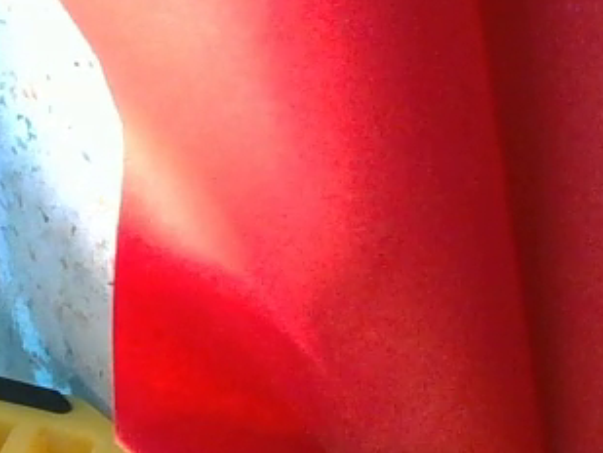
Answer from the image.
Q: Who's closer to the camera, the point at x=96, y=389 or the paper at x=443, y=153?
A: The paper at x=443, y=153, by the look of it.
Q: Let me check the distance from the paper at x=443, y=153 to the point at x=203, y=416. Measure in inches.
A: About 1.6 in.
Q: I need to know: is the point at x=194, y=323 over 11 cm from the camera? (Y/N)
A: N.
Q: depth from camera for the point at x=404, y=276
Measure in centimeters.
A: The depth is 6.8 cm.
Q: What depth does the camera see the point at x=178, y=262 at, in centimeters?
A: Somewhere near 8.4 cm.
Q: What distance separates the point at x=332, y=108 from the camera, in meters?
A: Roughly 0.066 m from the viewpoint.
